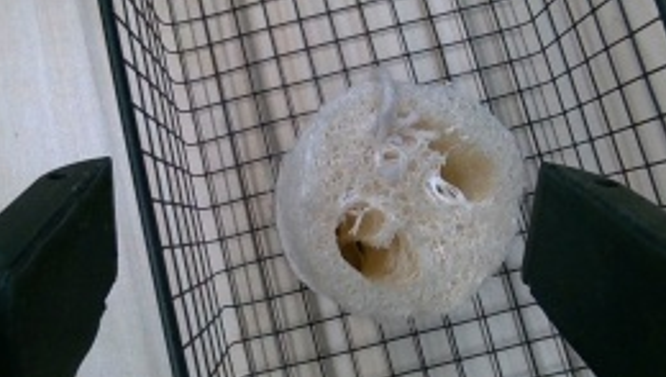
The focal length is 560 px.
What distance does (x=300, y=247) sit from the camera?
0.461ft

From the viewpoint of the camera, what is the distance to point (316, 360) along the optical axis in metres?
0.22

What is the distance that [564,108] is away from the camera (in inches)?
9.01

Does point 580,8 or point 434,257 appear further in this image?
point 580,8

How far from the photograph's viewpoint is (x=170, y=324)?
138 millimetres

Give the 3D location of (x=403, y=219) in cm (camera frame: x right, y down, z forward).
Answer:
(1.7, 0.7, 14.3)

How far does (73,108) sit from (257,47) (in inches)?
3.20

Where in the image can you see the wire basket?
(147, 214)

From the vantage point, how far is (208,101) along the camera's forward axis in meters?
0.22

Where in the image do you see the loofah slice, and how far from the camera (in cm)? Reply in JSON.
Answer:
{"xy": [398, 196], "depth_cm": 14.2}

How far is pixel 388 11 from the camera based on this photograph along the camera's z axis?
229 mm

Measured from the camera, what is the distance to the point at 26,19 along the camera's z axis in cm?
22.0

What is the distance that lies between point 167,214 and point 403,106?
12.0cm

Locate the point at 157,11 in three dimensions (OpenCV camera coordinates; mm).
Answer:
(-74, -75, 224)

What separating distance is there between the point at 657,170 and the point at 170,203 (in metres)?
0.19

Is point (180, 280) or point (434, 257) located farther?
point (180, 280)

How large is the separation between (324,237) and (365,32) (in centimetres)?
11.7

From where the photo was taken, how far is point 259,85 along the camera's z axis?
224 millimetres
